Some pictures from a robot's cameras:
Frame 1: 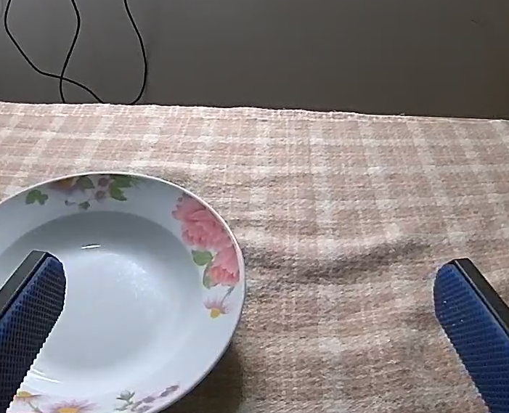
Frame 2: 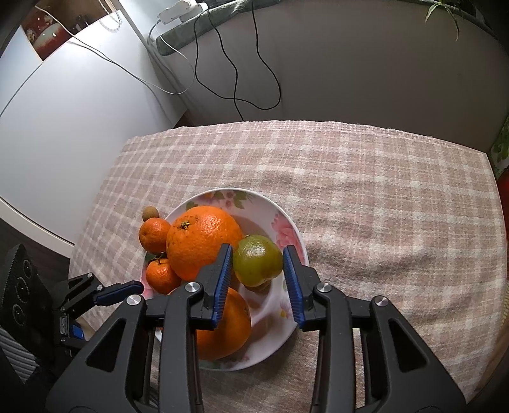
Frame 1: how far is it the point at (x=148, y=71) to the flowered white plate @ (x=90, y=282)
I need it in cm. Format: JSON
{"value_cm": 50.8}
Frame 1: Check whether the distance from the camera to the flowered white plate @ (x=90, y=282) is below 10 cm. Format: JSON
{"value": false}
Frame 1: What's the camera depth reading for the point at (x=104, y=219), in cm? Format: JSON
{"value_cm": 28.2}
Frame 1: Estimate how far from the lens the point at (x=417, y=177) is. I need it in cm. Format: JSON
{"value_cm": 34.5}
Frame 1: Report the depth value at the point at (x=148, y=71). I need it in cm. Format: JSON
{"value_cm": 68.6}
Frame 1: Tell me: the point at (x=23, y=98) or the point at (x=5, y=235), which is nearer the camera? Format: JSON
{"value": "point at (x=5, y=235)"}
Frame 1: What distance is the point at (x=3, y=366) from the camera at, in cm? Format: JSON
{"value_cm": 7.7}
